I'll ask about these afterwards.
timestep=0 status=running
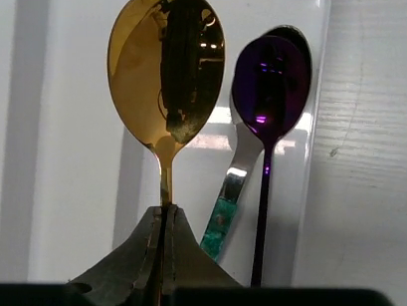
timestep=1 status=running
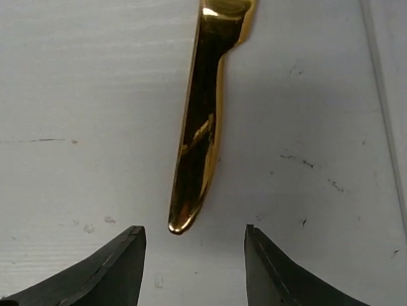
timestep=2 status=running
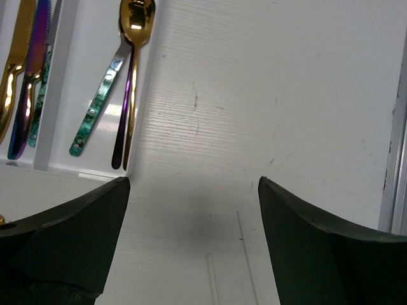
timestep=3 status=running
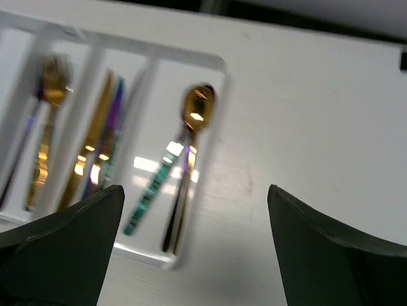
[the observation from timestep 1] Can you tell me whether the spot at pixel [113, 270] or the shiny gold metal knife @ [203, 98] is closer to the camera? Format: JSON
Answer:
{"answer": "spot at pixel [113, 270]"}
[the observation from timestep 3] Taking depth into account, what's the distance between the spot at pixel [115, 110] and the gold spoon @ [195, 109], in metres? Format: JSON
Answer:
{"answer_m": 0.113}
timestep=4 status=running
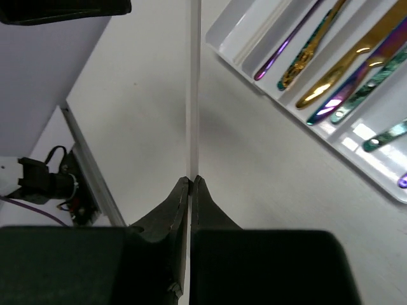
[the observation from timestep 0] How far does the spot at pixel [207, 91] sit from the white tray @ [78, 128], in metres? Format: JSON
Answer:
{"answer_m": 0.158}
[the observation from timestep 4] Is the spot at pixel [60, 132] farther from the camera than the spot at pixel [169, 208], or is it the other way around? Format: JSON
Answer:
{"answer": "spot at pixel [60, 132]"}
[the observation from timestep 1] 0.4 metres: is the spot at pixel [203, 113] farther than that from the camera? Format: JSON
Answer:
{"answer": false}
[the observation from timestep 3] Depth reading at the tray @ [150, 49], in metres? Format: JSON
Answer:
{"answer_m": 0.375}
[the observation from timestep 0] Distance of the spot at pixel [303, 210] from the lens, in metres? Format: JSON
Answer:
{"answer_m": 0.221}
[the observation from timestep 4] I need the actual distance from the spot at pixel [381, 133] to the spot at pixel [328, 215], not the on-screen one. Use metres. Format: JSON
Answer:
{"answer_m": 0.108}
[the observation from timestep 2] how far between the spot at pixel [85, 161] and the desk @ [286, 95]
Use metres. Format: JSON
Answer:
{"answer_m": 0.270}
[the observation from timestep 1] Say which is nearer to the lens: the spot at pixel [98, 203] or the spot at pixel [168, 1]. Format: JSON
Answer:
{"answer": "spot at pixel [168, 1]"}
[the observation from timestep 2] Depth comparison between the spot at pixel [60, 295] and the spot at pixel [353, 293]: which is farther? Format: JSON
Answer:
{"answer": "spot at pixel [60, 295]"}
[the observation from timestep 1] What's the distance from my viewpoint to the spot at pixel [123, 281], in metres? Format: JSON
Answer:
{"answer_m": 0.111}
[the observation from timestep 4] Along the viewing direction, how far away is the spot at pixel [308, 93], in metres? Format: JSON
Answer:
{"answer_m": 0.322}
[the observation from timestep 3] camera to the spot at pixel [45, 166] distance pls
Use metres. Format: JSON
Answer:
{"answer_m": 0.360}
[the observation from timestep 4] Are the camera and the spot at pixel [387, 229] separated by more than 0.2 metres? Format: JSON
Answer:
{"answer": true}
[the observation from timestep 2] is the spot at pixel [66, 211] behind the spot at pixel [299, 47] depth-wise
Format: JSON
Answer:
{"answer": false}
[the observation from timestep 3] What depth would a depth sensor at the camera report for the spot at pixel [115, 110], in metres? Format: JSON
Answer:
{"answer_m": 0.374}
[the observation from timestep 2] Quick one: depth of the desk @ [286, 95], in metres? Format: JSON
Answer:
{"answer_m": 0.328}
